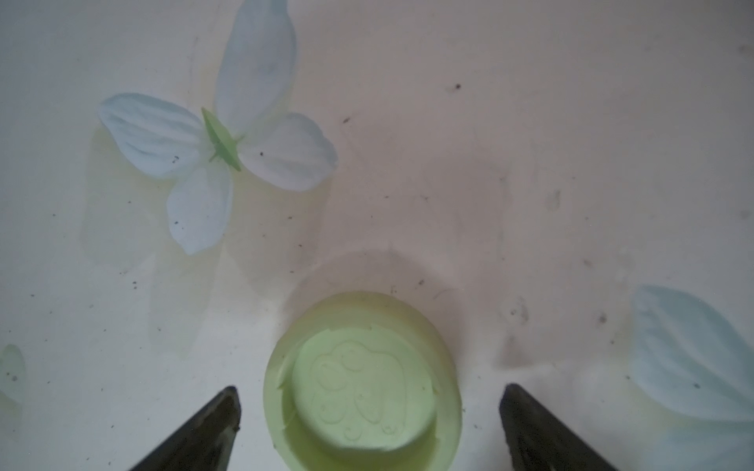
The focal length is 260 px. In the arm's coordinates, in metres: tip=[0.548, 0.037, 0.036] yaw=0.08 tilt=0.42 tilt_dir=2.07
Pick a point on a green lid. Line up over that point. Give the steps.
Green lid: pixel (362, 396)
Going straight down, the gripper lands at: (380, 366)
Gap right in the image: about -0.008 m
Gap up in the image: about -0.014 m
Image right, in the arm's axes = (cos(yaw), sin(yaw)) = (cos(0.08), sin(0.08)) = (0.997, 0.080)
Image up, in the arm's axes = (-sin(yaw), cos(yaw)) = (-0.080, 0.997)
Move = gap right * image right + gap up * image up = -0.008 * (0.997, 0.080) + (-0.014) * (-0.080, 0.997) = (-0.007, -0.015) m
New position = tip + move = (0.548, 0.037) + (-0.007, -0.015) = (0.541, 0.022) m
Distance to move = sqrt((-0.007)^2 + (-0.015)^2) = 0.017 m
Lined up already (within 0.02 m)? 0.017 < 0.02, so yes
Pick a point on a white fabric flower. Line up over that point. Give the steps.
White fabric flower: pixel (179, 148)
Going straight down, the gripper lands at: (380, 366)
Gap right in the image: about -0.096 m
Gap up in the image: about 0.091 m
Image right, in the arm's axes = (cos(yaw), sin(yaw)) = (cos(0.08), sin(0.08)) = (0.997, 0.080)
Image up, in the arm's axes = (-sin(yaw), cos(yaw)) = (-0.080, 0.997)
Move = gap right * image right + gap up * image up = -0.096 * (0.997, 0.080) + 0.091 * (-0.080, 0.997) = (-0.103, 0.083) m
New position = tip + move = (0.548, 0.037) + (-0.103, 0.083) = (0.445, 0.120) m
Distance to move = sqrt((-0.103)^2 + 0.083^2) = 0.132 m
Lined up already (within 0.02 m)? 0.132 >= 0.02, so no
